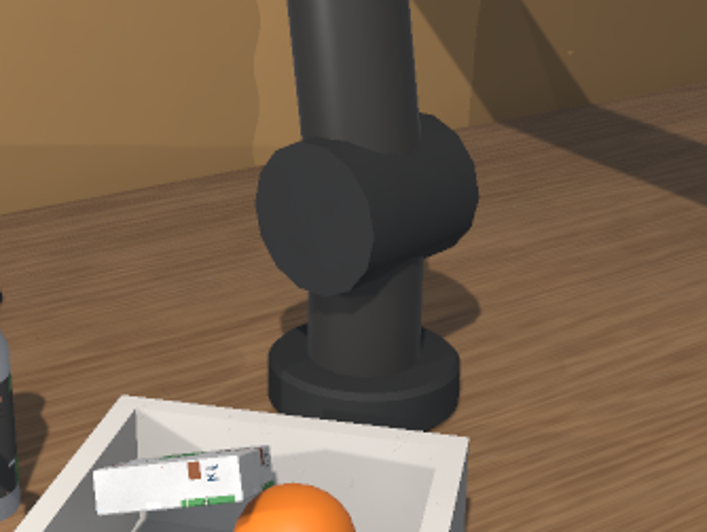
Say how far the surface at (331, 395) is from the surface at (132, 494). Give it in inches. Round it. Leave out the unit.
9
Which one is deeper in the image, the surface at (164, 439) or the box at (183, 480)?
surface at (164, 439)
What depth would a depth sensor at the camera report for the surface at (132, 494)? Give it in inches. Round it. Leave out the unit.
24
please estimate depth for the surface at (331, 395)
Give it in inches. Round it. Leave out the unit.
33
